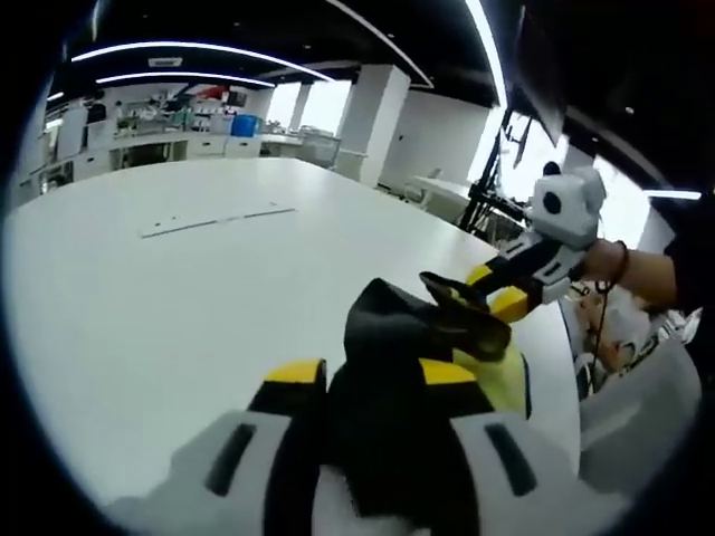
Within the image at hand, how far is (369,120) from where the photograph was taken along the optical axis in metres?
3.83

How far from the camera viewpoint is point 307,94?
5175 mm

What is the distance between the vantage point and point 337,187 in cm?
72.1

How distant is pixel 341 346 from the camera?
0.635 feet

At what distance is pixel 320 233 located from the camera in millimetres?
377

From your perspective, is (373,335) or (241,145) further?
(241,145)

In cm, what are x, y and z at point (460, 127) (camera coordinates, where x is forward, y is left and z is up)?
(419.1, -200.7, 289.1)

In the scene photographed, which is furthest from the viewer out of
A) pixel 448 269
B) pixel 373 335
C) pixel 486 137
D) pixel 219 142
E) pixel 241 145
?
pixel 486 137

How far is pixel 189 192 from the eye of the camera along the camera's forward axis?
1.247ft

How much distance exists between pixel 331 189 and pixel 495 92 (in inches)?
189.53

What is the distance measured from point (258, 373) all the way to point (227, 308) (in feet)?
0.24

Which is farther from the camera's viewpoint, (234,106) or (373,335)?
(234,106)

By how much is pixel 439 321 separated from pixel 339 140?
2.81 metres

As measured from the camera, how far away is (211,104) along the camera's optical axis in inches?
148.31

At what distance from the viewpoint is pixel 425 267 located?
0.38 metres

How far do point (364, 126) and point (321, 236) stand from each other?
14.220 ft

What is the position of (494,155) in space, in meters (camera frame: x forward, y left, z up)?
(0.725, -0.475, 0.399)

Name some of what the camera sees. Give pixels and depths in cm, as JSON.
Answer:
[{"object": "thin pale strip", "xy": [218, 218], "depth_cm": 32.2}, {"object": "crumpled garment", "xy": [391, 346], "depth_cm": 11.6}, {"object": "white table", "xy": [168, 290], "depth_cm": 16.9}]
